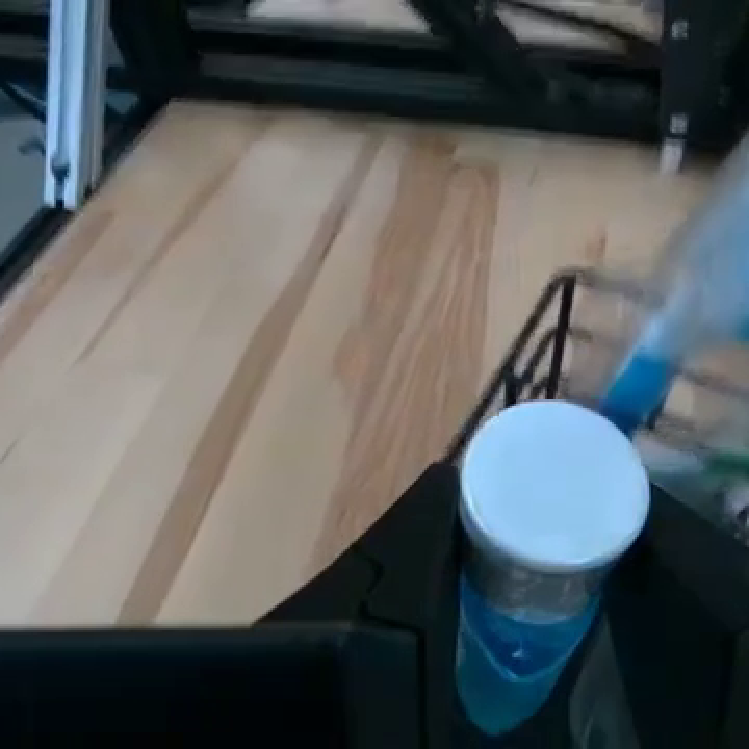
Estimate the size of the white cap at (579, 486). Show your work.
True size ≈ 2.2 cm
Opposite edges: (462, 486), (648, 486)
Apparent size = 648 - 462 = 186 px
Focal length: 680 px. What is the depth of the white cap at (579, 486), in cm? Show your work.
Distance from the camera = focal length × true size / apparent size = 680 × 2.2 / 186 = 8.0 cm
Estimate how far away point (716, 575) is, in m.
0.069
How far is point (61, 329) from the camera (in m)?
0.306
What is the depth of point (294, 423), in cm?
27.3
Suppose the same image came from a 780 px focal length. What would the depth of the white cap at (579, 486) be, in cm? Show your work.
Distance from the camera = focal length × true size / apparent size = 780 × 2.2 / 186 = 9.2 cm
